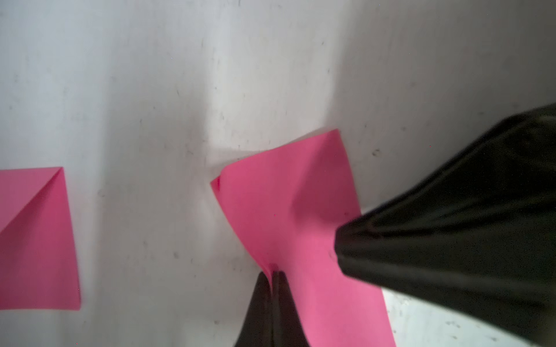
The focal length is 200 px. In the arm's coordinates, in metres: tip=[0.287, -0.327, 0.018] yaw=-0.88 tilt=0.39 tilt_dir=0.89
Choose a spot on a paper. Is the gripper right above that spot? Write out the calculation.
Paper: pixel (45, 259)
Going straight down, the gripper lands at: (275, 272)
Offset right in the picture ~ -0.129 m
Offset up in the picture ~ 0.003 m
Picture right, in the arm's axes = (cos(yaw), sin(yaw)) = (cos(-0.88), sin(-0.88)) = (0.637, -0.771)
Picture up, in the arm's axes = (-sin(yaw), cos(yaw)) = (0.771, 0.637)
Move = offset right * picture right + offset up * picture up = -0.129 * (0.637, -0.771) + 0.003 * (0.771, 0.637) = (-0.080, 0.101) m
Target = tip + move = (0.287, -0.327) + (-0.080, 0.101) = (0.207, -0.226) m
Length of the move = sqrt((-0.080)**2 + 0.101**2) = 0.129 m
Lined up (within 0.02 m)? 0.129 >= 0.02, so no
